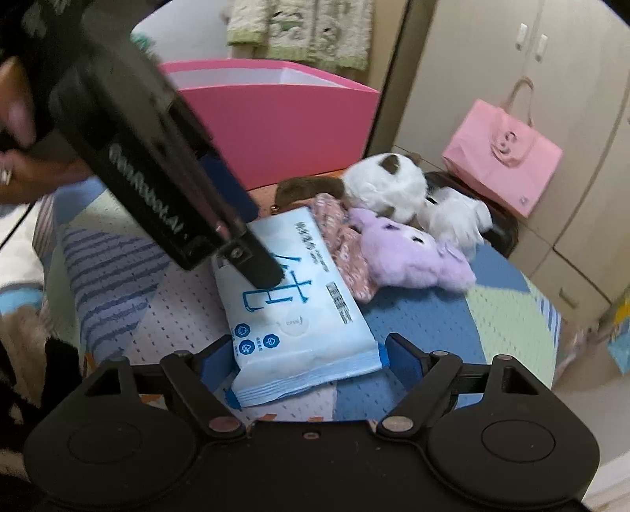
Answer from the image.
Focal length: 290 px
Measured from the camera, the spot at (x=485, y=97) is 70 cm away.
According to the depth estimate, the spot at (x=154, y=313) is 17 cm from the camera.
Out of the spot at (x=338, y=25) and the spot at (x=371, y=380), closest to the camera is the spot at (x=371, y=380).
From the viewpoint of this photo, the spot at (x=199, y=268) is 20 cm away.
